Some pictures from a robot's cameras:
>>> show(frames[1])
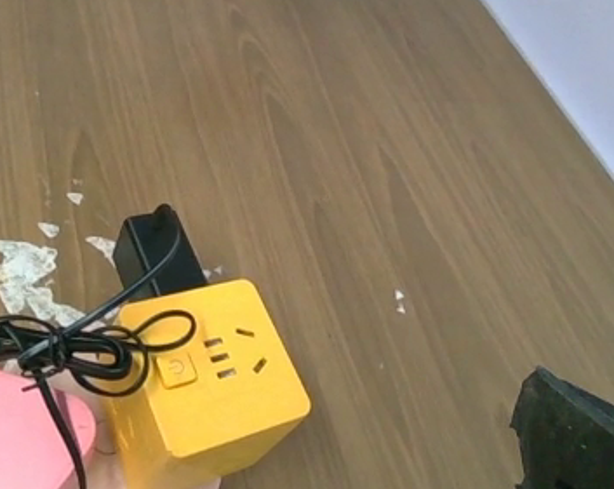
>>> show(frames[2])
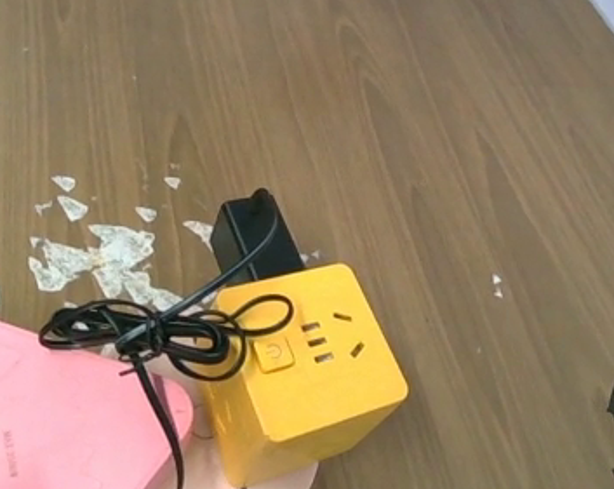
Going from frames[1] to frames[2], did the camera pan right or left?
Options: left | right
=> left
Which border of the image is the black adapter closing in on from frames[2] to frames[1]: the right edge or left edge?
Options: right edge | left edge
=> left edge
